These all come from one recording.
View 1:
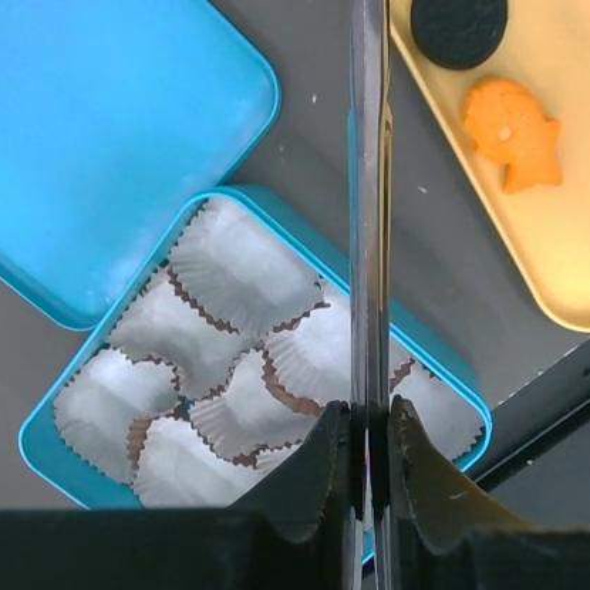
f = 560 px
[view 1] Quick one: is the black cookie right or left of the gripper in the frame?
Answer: right
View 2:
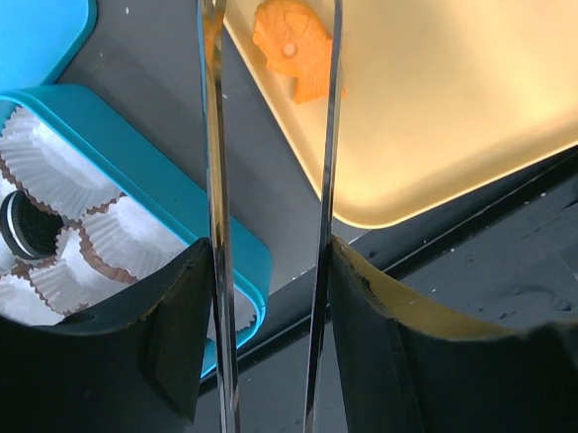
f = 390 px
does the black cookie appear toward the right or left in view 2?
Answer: left
